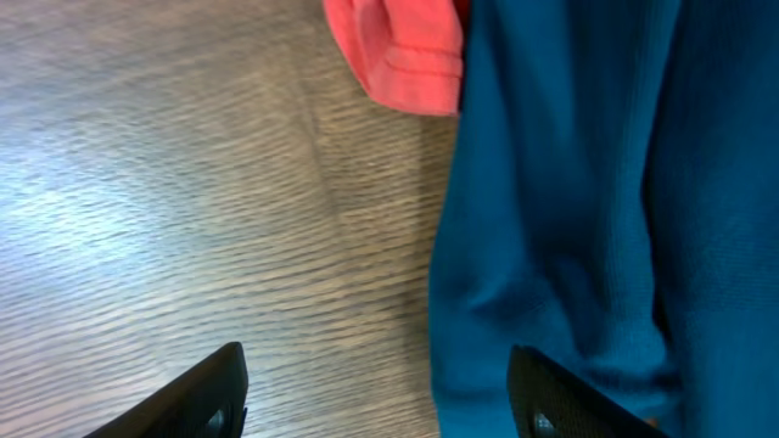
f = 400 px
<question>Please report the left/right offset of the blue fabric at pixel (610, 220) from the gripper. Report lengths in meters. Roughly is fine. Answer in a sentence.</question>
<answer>Centering the tool tip on the blue fabric at pixel (610, 220) calls for a sideways translation of 0.06 meters to the right.</answer>
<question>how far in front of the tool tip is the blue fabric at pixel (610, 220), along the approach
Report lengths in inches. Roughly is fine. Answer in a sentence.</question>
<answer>Looking down the gripper's axis, the fingertips are behind the blue fabric at pixel (610, 220) by 1 inch.</answer>
